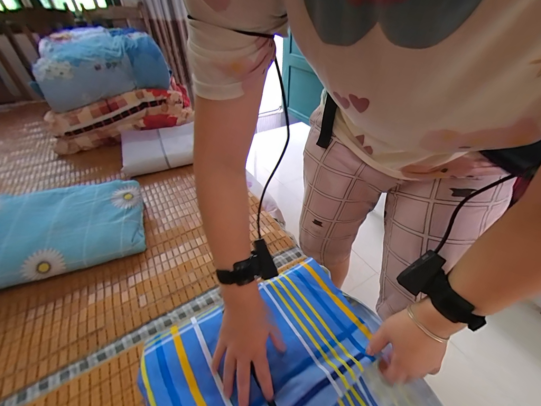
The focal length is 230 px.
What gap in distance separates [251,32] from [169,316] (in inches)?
20.39

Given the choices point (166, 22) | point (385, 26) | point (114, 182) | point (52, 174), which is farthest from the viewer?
point (166, 22)

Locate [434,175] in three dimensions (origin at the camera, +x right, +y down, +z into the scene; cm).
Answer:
(28.6, -4.8, 40.5)

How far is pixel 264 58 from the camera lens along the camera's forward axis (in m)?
0.26

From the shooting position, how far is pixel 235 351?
1.193 ft

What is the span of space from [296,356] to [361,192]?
0.35 m

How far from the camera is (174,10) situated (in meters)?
1.33

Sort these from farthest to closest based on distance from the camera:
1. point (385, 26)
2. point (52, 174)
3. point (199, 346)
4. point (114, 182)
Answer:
point (52, 174)
point (114, 182)
point (199, 346)
point (385, 26)

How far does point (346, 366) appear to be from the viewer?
0.38 meters

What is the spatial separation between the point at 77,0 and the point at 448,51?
164.5 cm

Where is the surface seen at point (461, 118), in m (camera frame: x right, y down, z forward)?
(0.170, -0.075, 0.207)

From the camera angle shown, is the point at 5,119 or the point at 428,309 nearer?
the point at 428,309

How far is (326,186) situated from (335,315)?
0.27 m

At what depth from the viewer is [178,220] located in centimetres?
69.2

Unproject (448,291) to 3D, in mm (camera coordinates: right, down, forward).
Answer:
(246, 122, 321)

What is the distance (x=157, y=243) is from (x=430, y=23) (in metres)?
0.67

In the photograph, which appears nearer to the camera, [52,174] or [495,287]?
[495,287]

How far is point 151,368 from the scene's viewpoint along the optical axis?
369 mm

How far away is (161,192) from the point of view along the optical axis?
78.3 centimetres

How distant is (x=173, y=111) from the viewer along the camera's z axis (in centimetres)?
101.7

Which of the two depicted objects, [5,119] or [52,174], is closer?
[52,174]

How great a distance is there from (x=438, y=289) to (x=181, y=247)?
1.828 ft

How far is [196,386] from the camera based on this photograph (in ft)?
1.19
